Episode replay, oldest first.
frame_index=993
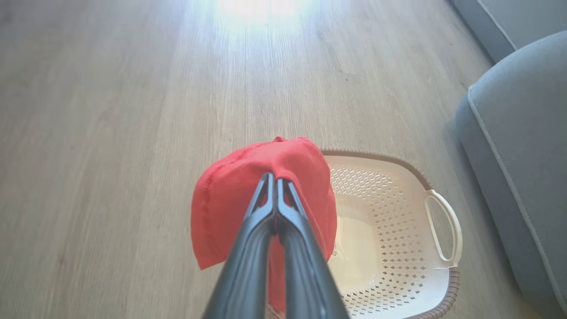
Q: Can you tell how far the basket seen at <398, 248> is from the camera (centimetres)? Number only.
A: 39.0
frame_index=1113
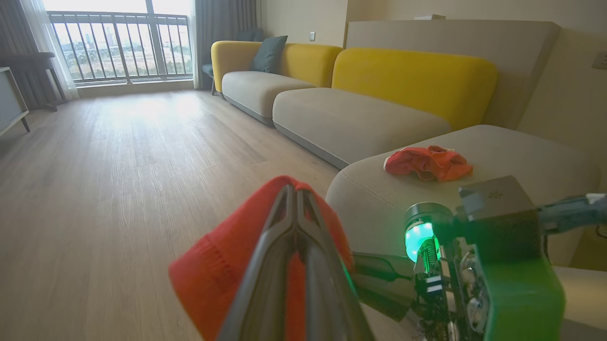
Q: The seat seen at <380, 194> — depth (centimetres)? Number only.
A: 63.4
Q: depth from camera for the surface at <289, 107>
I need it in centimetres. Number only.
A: 167.4
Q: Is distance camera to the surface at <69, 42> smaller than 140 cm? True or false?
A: false
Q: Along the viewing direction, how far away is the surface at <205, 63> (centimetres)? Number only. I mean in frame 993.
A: 58.1
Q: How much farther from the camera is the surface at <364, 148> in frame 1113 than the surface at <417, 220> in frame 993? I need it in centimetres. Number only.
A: 79.8
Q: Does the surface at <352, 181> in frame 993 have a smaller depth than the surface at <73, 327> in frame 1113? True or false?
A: true
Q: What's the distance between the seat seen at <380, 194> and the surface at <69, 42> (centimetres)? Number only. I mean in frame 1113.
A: 388.7
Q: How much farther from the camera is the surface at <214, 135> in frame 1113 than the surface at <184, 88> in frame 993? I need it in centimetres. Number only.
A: 134.8
